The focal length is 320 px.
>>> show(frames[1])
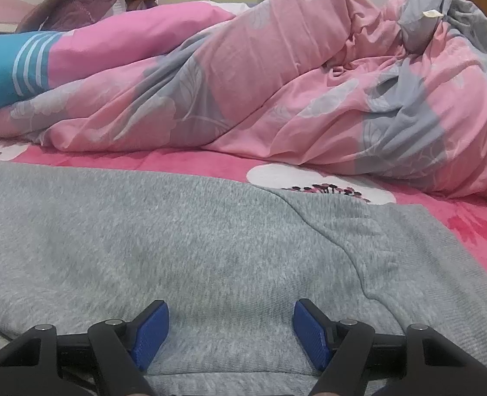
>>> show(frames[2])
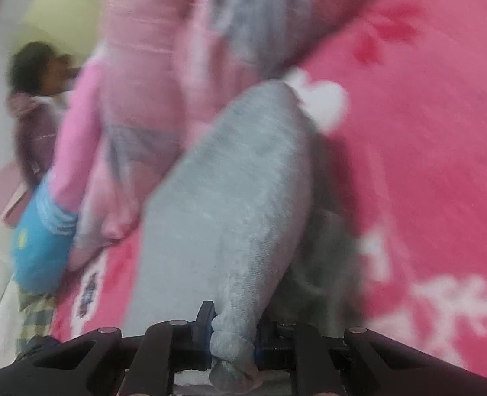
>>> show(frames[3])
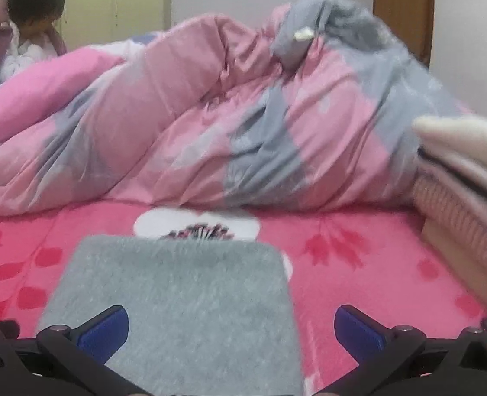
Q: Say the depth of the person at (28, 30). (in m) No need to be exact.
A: 0.85 meters.
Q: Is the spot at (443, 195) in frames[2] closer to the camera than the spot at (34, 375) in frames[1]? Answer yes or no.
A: No.
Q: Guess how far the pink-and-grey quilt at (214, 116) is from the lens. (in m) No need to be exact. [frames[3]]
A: 0.57 meters.
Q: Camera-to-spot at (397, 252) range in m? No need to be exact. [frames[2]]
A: 0.17 meters.
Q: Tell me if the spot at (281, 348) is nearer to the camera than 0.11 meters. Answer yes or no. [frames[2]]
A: Yes.
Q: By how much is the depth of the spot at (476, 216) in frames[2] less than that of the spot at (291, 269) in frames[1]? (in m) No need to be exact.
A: 0.04 meters.
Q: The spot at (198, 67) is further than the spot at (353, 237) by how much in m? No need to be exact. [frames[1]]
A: 0.25 meters.
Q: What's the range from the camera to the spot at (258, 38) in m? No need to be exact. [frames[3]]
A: 0.62 meters.
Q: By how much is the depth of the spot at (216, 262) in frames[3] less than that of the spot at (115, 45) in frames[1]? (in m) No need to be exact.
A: 0.20 meters.
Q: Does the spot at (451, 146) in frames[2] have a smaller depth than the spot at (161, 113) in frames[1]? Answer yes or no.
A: Yes.
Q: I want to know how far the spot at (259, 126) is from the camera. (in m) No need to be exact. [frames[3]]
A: 0.53 meters.
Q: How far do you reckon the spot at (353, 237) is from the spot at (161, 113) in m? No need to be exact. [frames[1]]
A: 0.34 meters.
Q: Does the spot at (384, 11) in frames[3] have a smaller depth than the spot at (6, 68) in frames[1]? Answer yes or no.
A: No.
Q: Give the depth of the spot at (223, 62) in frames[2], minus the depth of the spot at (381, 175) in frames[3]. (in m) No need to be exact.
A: -0.10 meters.
